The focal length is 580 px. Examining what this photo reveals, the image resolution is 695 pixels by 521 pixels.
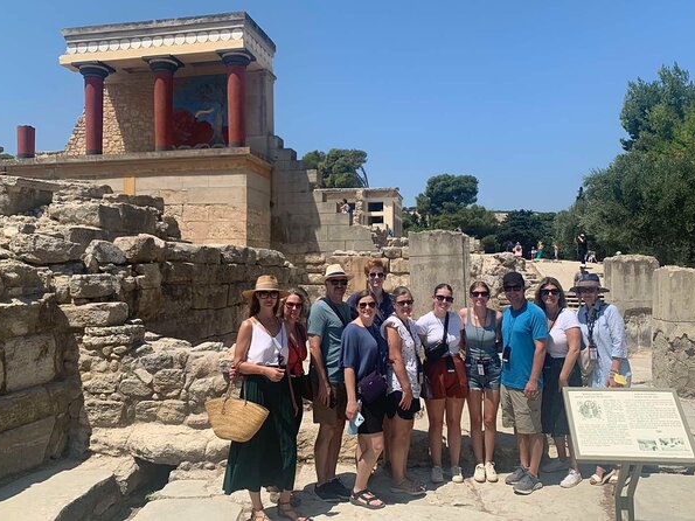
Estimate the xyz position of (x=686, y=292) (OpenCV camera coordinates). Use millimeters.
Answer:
(4363, 414, 7309)

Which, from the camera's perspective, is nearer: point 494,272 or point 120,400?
point 120,400

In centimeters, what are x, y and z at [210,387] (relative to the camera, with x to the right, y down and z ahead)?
(-116, 108, 494)

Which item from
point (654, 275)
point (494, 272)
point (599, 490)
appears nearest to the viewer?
point (599, 490)

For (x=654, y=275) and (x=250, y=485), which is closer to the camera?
(x=250, y=485)

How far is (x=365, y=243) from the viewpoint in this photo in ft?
48.3

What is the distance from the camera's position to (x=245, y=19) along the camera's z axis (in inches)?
569

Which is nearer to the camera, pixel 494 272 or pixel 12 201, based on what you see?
pixel 12 201

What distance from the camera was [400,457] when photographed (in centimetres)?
433

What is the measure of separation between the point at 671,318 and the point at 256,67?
12.1 m

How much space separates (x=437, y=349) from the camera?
4445mm

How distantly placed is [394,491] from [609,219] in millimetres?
23030

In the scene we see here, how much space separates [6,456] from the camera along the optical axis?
4.27m

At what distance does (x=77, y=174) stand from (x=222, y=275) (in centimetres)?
884

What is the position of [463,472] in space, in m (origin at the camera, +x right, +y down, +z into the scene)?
(0.95, 1.75, 4.72)

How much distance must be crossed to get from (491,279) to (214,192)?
690 cm

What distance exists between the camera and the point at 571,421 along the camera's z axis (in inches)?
143

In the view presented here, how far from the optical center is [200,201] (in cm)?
1412

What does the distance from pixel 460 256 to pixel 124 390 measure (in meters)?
5.26

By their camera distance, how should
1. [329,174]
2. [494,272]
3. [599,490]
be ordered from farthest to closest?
[329,174], [494,272], [599,490]

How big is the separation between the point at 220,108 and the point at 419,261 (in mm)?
9555

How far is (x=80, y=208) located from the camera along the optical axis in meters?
7.12

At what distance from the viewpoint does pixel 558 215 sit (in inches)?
1755
